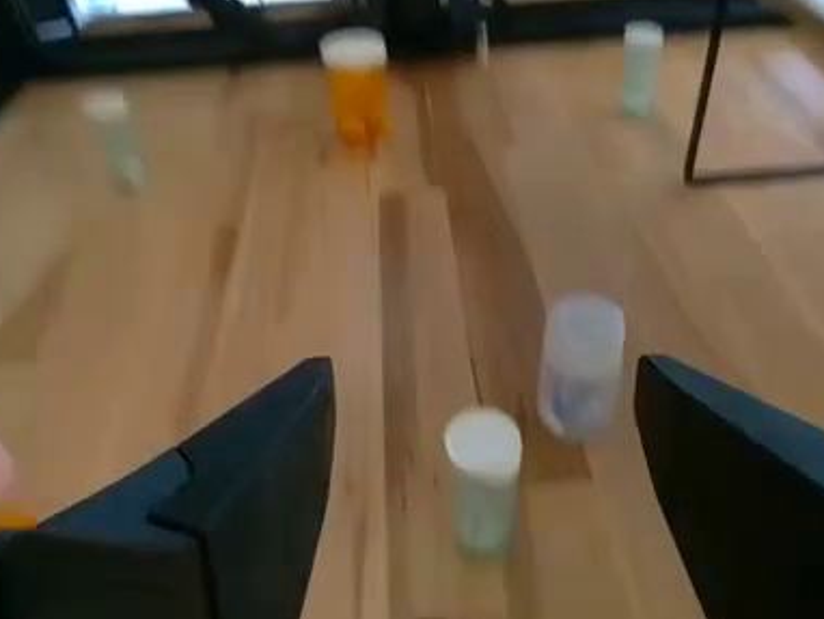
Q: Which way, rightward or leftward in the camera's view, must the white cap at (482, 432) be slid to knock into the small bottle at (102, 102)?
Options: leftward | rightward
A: leftward
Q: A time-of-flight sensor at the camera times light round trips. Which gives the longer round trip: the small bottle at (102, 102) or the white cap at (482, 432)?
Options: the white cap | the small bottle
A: the small bottle
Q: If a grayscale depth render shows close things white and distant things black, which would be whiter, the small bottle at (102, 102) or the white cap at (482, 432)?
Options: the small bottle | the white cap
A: the white cap
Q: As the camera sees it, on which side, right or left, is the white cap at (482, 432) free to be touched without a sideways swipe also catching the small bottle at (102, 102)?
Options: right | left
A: right
